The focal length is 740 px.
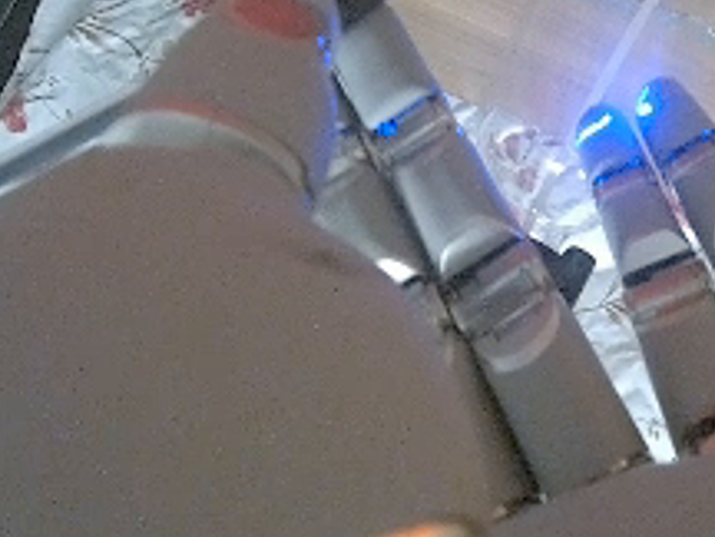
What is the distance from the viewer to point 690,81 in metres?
0.36

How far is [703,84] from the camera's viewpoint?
1.156ft

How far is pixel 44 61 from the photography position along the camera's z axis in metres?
0.82

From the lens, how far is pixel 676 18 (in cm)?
31.1

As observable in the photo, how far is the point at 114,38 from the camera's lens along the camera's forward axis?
799mm
